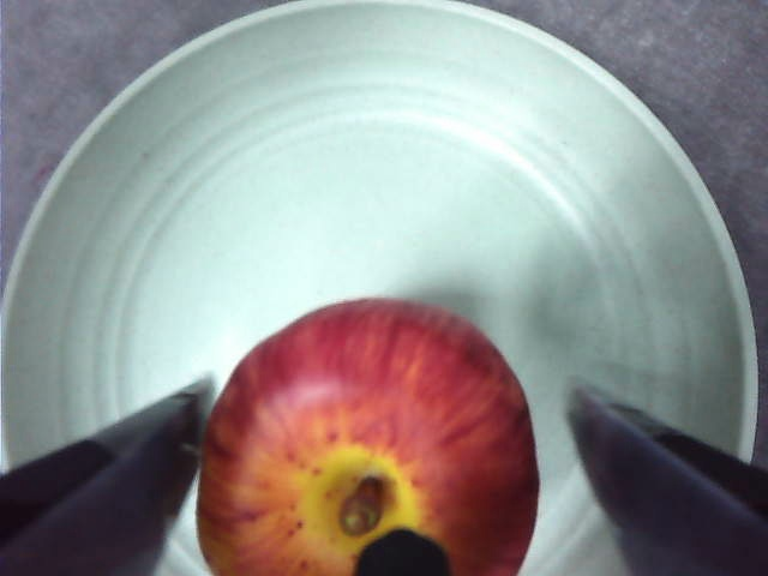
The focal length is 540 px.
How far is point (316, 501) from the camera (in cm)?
9.3
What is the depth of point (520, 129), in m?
0.154
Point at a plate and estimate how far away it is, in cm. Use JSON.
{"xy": [324, 153], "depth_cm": 16.9}
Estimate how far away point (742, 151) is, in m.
0.157
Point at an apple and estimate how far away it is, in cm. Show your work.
Position in the image: (375, 419)
Edge pixels: (205, 437), (532, 437)
Size in pixels = 532 - 205 = 327 px
Actual size ≈ 6.1 cm
Distance from the camera = focal length * actual size / size in pixels = 540 * 6.1 / 327 = 10.1 cm
